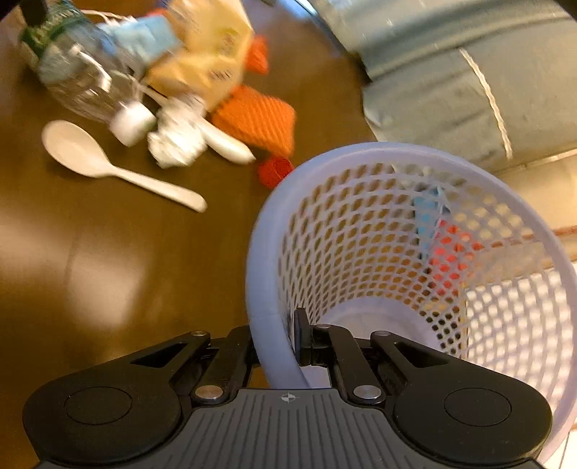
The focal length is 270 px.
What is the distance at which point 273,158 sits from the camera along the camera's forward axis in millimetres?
283

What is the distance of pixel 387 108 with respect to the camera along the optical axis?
2.111 feet

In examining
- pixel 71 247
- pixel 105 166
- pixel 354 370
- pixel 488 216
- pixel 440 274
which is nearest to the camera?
pixel 354 370

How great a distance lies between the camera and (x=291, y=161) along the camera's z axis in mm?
334

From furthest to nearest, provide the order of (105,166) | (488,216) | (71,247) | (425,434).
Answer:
(488,216)
(105,166)
(71,247)
(425,434)

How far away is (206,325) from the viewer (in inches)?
7.86

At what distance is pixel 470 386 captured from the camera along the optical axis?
0.049 m

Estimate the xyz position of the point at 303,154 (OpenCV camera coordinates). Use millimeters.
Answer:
(28, -140, 360)

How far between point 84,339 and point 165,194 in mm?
122

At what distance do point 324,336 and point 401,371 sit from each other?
0.126 ft

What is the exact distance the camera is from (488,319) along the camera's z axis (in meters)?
0.188

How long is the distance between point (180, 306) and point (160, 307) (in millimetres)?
16

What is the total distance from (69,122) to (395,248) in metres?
0.286

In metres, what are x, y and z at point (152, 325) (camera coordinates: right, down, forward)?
(-0.090, 0.049, 0.168)

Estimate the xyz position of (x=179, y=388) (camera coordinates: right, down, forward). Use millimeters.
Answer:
(-27, 34, 61)

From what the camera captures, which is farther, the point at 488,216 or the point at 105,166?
the point at 488,216

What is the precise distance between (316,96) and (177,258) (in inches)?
16.71

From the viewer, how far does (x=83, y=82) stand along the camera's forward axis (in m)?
0.120

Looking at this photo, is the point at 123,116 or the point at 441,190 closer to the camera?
the point at 123,116

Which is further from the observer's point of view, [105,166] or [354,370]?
[105,166]

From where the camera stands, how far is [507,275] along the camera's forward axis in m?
0.180

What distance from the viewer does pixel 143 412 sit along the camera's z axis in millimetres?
44

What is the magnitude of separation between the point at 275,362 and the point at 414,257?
0.189 metres
